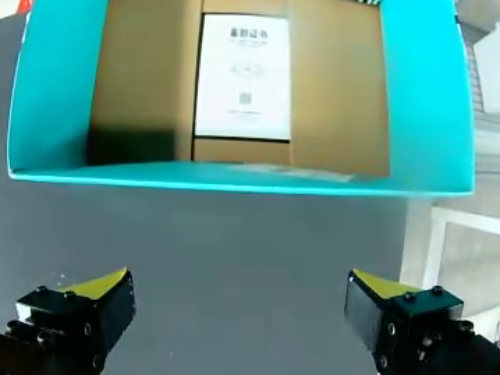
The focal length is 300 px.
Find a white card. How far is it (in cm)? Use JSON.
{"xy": [245, 48], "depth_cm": 34.9}
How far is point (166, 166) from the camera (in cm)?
29.1
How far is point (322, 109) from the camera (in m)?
0.35
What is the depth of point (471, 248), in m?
1.13
